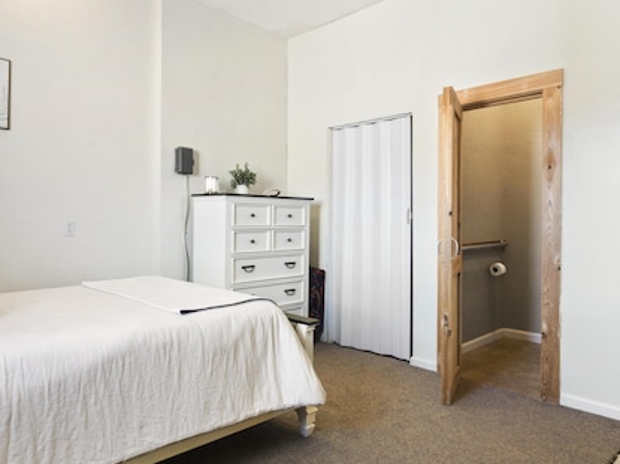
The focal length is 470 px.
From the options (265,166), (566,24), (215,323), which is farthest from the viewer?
(265,166)

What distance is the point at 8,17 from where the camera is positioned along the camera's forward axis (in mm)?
2870

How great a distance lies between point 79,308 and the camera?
2.14m

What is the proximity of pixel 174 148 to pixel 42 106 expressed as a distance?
3.04 ft

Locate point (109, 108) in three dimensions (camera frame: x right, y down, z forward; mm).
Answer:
(-1456, -905, 3359)

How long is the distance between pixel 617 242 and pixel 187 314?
231 centimetres

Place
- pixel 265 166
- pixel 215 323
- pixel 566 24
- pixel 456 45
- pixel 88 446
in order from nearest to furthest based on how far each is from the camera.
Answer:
pixel 88 446
pixel 215 323
pixel 566 24
pixel 456 45
pixel 265 166

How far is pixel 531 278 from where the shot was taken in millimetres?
4464

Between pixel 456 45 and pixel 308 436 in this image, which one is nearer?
pixel 308 436

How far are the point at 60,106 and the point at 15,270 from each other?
44.0 inches

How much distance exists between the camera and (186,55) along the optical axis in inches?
144

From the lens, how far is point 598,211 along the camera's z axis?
8.72 ft

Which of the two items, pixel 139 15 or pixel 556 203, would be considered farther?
pixel 139 15

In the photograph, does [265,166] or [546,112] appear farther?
[265,166]

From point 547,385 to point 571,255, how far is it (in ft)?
2.61

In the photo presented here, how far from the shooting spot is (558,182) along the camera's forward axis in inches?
110

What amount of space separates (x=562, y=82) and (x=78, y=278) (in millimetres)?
3368

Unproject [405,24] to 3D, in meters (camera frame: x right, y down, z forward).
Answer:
(0.74, -1.61, 3.55)

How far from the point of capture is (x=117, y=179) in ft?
11.2

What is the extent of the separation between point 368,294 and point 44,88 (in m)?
2.81

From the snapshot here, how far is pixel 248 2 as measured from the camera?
371 cm

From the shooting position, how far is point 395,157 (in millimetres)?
3678

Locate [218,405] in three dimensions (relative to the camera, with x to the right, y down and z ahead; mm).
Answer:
(-372, 705, 1952)
